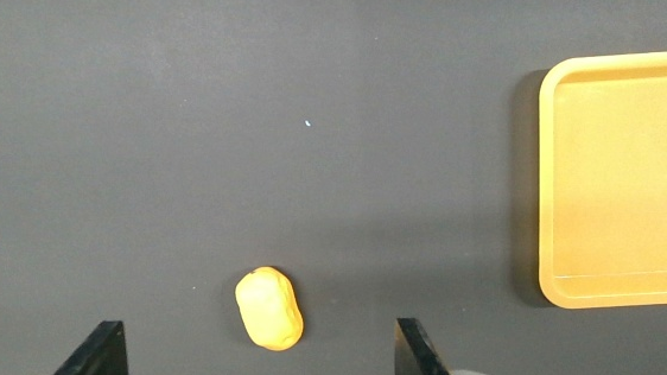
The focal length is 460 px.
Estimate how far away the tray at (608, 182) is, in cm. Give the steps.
Actual span ≈ 26.5 cm
Edges: (602, 57), (602, 306)
Span in pixels = 306 − 57 = 249 px
Distance = focal length × actual span / span in pixels = 460 × 26.5 / 249 = 49.0 cm
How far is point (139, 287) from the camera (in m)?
0.53
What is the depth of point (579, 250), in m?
0.51
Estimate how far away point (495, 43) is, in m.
0.48
